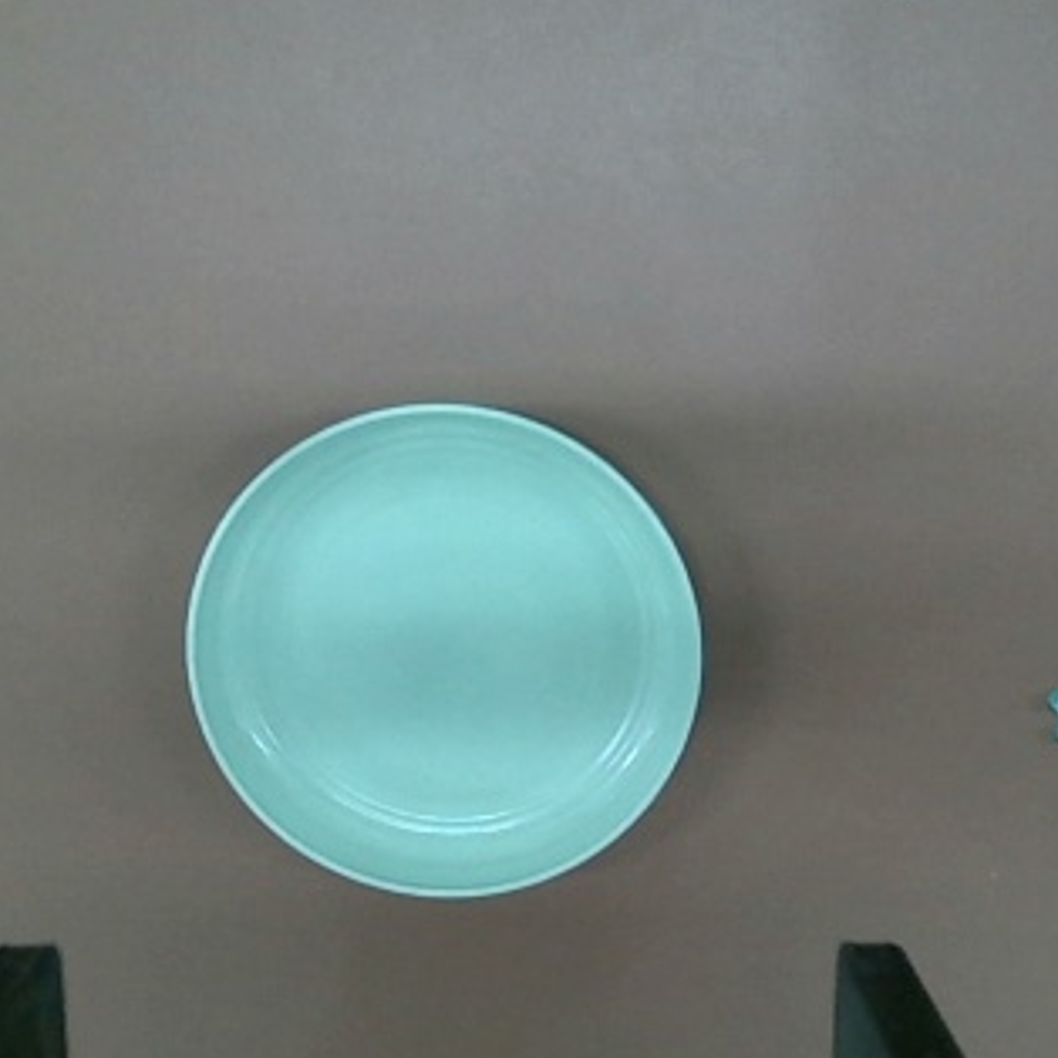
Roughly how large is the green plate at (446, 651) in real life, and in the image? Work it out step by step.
True size ≈ 19.6 cm
Opposite edges: (190, 650), (699, 650)
Size in pixels = 699 - 190 = 509 px
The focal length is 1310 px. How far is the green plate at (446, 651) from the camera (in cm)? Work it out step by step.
Distance from the camera = focal length × true size / size in pixels = 1310 × 19.6 / 509 = 50.4 cm
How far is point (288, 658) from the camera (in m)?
0.521
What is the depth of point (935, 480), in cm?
50.6
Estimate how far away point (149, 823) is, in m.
0.545
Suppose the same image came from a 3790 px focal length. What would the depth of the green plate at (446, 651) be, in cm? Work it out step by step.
Distance from the camera = focal length × true size / size in pixels = 3790 × 19.6 / 509 = 145.9 cm
